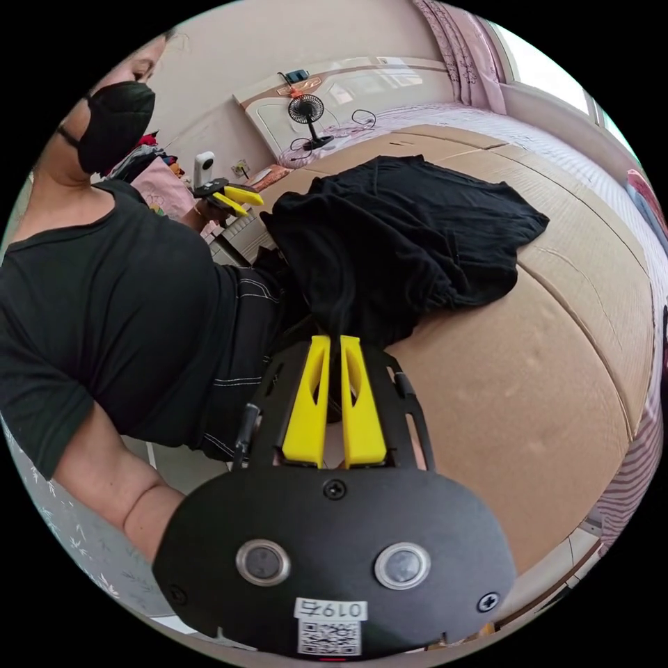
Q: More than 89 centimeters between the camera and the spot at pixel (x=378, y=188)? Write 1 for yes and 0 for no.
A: 0
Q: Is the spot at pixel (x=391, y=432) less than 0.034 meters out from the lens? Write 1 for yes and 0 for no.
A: 0
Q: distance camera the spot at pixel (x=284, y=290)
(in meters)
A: 0.382 meters
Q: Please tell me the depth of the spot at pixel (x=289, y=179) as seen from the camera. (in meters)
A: 0.663 meters
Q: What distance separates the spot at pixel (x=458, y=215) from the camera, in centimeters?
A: 26.3 centimeters
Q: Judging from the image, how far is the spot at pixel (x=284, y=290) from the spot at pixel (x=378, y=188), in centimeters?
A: 33.2 centimeters
